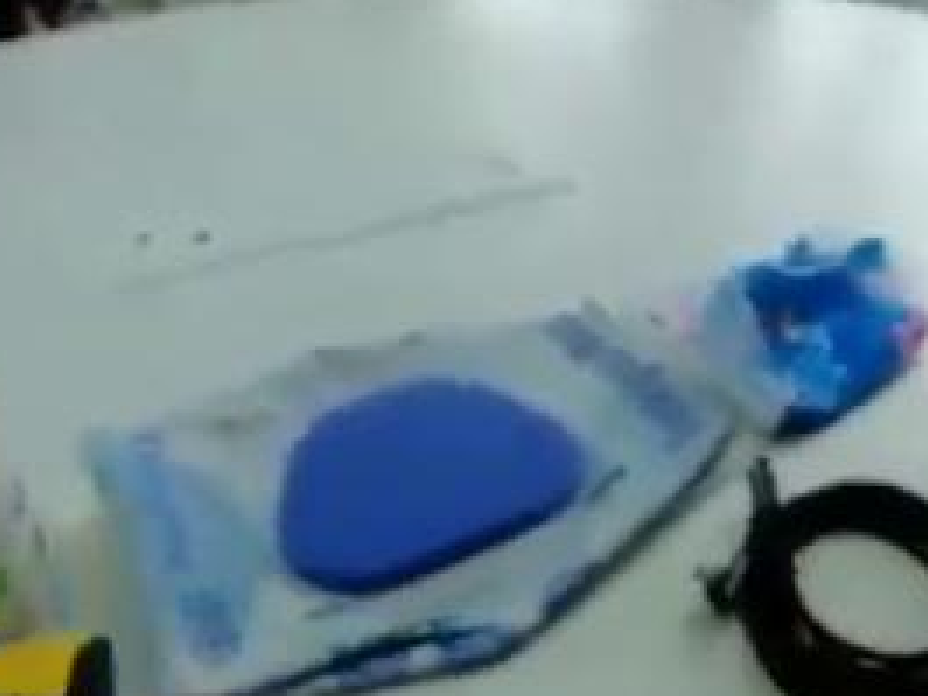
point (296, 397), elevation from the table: 16 mm
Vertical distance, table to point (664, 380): 20 mm
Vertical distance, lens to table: 201 mm
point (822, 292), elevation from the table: 26 mm
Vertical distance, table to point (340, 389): 16 mm
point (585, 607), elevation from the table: 0 mm
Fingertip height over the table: 87 mm
